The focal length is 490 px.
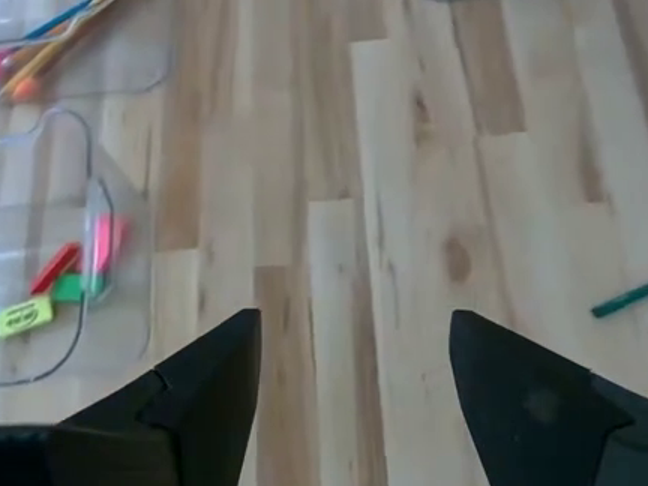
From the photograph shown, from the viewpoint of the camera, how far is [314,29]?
1.428ft

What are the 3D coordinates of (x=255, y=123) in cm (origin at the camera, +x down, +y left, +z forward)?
(-10.1, 5.8, 41.3)

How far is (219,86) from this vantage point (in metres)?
0.428

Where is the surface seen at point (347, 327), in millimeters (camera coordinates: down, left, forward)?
(62, -17, 353)

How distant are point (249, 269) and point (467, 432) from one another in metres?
0.194

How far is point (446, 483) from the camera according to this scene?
315 millimetres

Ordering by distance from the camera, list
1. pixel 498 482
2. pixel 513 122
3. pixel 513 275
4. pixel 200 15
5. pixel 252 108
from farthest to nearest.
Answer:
pixel 200 15 → pixel 252 108 → pixel 513 122 → pixel 513 275 → pixel 498 482

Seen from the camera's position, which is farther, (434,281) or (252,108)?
(252,108)

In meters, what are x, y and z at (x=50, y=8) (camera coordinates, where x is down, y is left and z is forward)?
(-0.232, 0.270, 0.476)

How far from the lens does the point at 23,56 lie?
45.9 cm

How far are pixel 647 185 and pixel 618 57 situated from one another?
0.368ft

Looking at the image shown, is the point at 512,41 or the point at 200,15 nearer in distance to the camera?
the point at 512,41

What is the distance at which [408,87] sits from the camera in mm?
407

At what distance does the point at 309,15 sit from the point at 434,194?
0.205 meters

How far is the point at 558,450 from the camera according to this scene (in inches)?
2.65

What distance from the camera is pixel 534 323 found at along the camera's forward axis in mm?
339

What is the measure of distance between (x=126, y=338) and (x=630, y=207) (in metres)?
0.389

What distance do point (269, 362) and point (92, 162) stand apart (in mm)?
234

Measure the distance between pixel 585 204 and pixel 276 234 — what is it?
23.3 cm

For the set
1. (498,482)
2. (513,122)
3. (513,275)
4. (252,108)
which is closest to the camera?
(498,482)

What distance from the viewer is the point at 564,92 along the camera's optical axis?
38.9cm

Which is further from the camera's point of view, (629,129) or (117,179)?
(117,179)

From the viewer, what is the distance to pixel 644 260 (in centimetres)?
34.3
